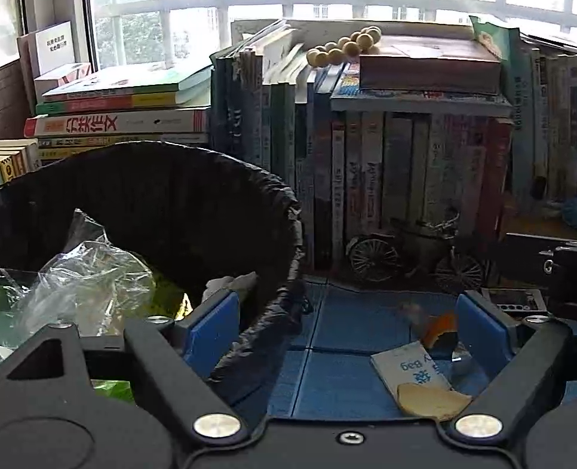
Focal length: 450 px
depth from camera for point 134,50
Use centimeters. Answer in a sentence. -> The z-distance from the camera to point 134,50 is 80.7cm.
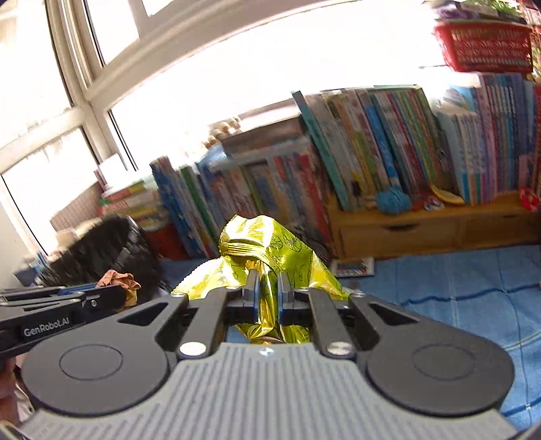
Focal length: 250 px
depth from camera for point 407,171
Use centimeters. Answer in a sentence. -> The z-distance from the camera to point 407,171 is 42.2cm.
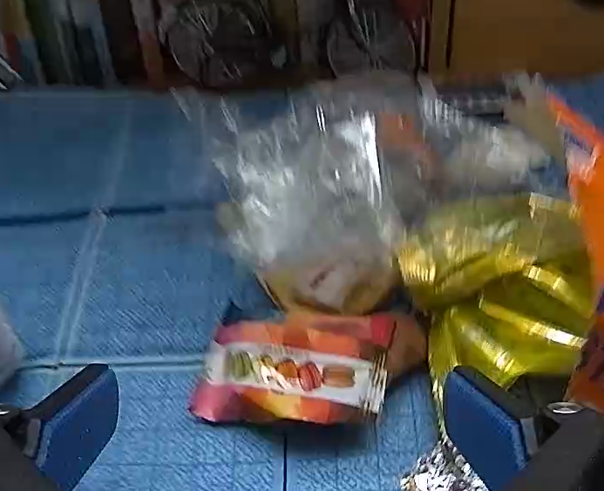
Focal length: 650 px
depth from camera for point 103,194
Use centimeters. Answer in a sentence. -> The z-distance from the camera to point 103,194 is 38.8cm.
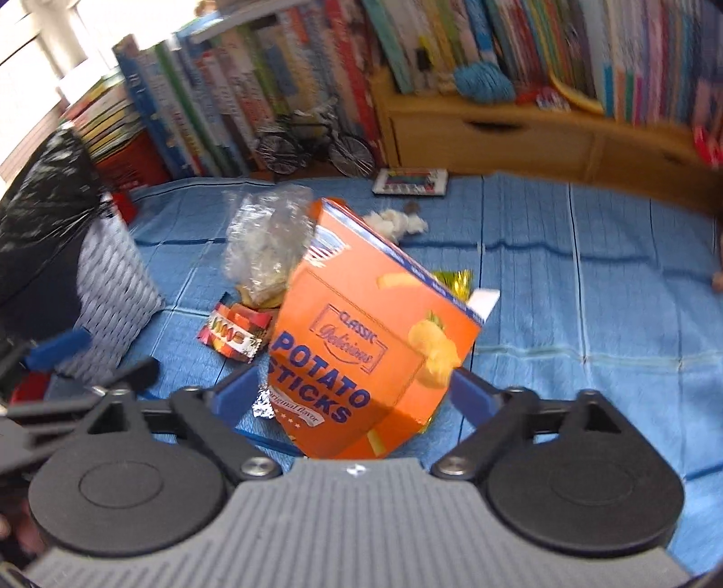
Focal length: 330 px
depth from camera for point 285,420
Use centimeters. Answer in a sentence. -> The z-distance from the camera to point 285,420 is 21.9cm.
